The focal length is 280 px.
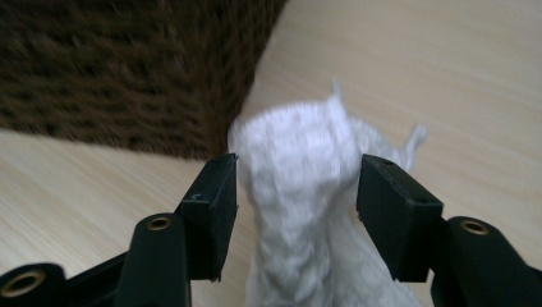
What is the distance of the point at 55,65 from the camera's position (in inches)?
4.72

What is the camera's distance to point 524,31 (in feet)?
0.874

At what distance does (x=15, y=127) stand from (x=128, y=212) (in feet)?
0.301

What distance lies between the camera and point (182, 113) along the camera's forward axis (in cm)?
13.3

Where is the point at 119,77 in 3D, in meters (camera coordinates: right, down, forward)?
(-0.066, -0.033, 0.121)

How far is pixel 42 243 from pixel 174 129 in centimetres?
8.8

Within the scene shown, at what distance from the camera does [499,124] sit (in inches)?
7.93

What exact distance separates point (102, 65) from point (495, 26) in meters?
0.339

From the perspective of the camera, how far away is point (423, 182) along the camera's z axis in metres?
0.172

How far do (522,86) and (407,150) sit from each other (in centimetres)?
13.4

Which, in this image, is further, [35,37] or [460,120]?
[460,120]

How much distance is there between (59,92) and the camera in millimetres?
135

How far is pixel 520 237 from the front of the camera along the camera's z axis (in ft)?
0.515

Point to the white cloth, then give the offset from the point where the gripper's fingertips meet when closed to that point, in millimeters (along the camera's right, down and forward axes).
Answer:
(307, 186), offset (4, 5, -18)

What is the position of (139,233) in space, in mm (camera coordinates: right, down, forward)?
(-29, 18, 61)

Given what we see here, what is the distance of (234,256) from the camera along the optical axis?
0.470 ft

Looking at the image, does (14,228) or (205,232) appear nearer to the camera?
(205,232)

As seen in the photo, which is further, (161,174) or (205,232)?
(161,174)
